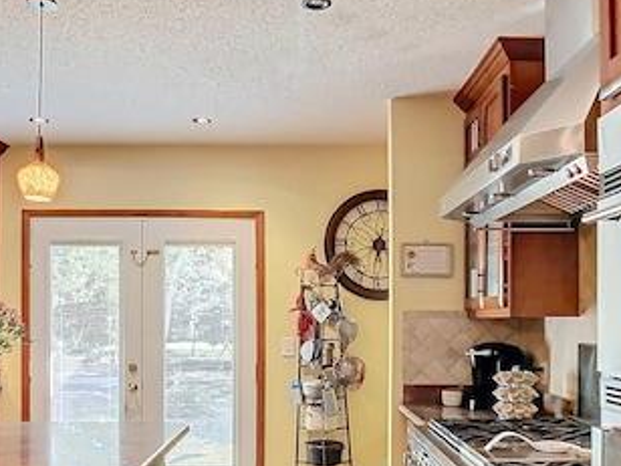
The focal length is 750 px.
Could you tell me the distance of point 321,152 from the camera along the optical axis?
17.3ft

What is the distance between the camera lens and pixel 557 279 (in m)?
3.17

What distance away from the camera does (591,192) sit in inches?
97.8

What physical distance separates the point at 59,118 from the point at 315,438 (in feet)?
8.65

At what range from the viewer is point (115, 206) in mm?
5223

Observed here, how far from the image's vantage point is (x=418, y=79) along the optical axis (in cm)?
384

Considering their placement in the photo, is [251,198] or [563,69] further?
[251,198]

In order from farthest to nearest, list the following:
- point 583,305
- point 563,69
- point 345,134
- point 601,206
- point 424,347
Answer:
1. point 345,134
2. point 424,347
3. point 583,305
4. point 563,69
5. point 601,206

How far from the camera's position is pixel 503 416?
10.4 ft

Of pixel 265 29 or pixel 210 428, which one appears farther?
pixel 210 428

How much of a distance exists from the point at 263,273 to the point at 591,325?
2.56m

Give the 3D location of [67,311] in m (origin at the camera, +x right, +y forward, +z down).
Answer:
(-1.69, 5.14, 0.55)

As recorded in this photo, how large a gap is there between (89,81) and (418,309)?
2068 millimetres

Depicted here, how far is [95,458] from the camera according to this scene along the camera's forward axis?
2.28 metres

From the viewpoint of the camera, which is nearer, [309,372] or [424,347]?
[424,347]

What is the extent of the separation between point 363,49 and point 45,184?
1535 millimetres

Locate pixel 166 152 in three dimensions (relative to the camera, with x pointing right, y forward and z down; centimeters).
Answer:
(-100, 528, -55)

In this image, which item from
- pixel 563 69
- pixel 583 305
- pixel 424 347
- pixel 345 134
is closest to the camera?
pixel 563 69

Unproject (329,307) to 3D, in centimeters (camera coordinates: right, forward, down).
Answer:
(13, 496, 51)

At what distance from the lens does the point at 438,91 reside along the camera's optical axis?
13.3 feet

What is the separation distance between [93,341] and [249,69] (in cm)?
241

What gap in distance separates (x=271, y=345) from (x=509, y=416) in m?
2.25

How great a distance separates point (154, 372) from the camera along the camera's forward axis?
506cm
